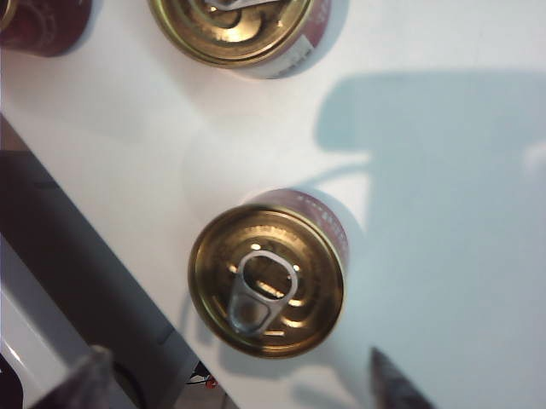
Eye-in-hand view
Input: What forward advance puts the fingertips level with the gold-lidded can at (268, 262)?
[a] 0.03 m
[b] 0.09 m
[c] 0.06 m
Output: a
